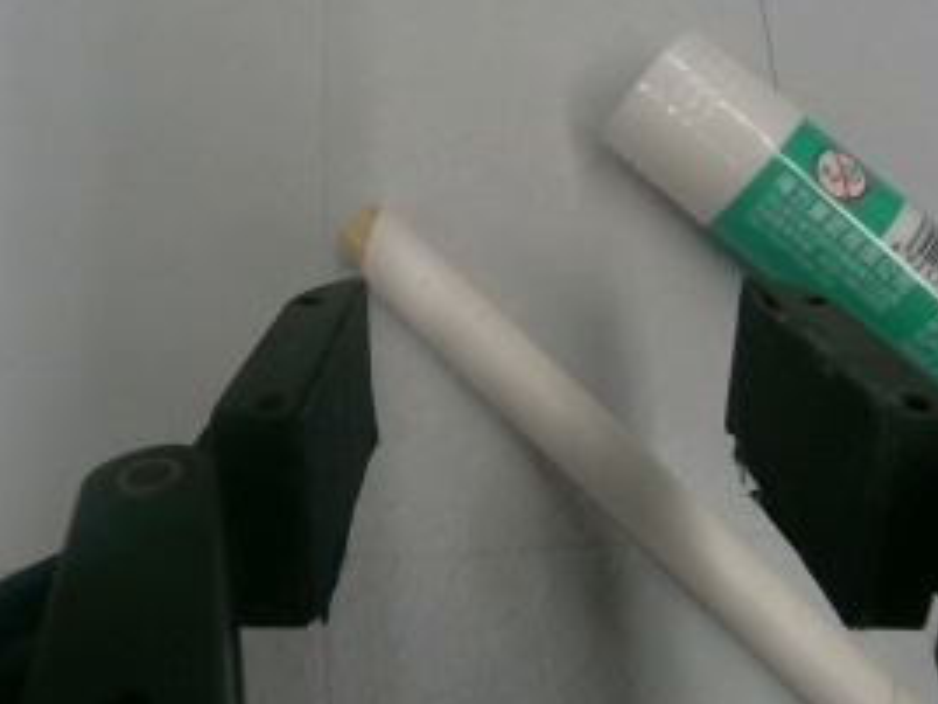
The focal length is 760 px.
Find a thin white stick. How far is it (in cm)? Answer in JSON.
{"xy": [568, 415], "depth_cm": 13.1}
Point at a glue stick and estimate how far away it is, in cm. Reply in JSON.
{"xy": [869, 236], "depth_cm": 12.5}
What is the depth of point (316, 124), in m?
0.151
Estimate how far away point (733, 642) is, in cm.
13.4
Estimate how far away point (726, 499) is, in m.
0.139
